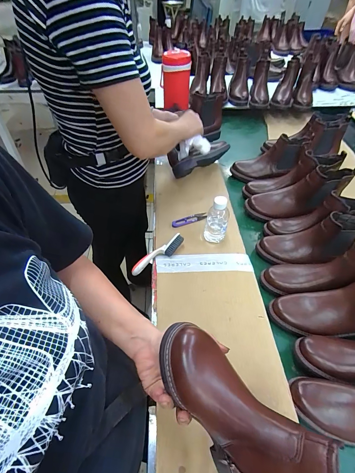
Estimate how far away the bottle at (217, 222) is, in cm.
67.0
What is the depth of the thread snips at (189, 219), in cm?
77.0
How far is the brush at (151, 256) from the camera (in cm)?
66.8
